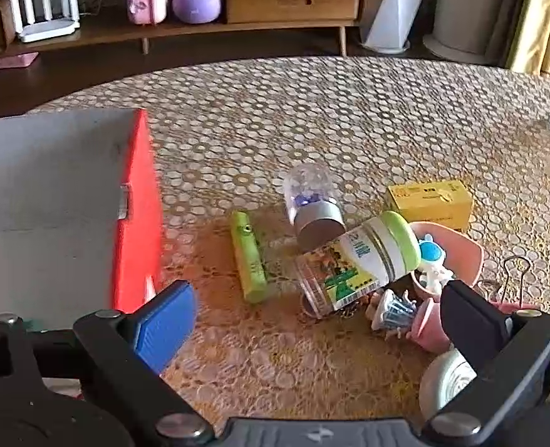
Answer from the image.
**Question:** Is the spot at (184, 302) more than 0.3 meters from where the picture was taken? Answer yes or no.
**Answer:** no

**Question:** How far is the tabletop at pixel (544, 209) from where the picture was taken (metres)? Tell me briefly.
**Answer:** Somewhere near 0.410 meters.

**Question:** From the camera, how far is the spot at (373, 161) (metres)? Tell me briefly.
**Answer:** 0.462 meters or so.

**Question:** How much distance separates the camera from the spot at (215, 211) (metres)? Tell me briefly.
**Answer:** 0.404 meters or so.

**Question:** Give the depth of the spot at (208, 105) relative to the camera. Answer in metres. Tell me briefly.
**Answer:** Maybe 0.535 meters.

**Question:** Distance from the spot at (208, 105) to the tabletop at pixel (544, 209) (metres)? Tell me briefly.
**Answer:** Somewhere around 0.387 meters.

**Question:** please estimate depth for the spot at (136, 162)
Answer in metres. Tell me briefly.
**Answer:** Approximately 0.280 meters.

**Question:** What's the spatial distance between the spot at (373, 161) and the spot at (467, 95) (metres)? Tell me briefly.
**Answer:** Straight line: 0.228 meters.

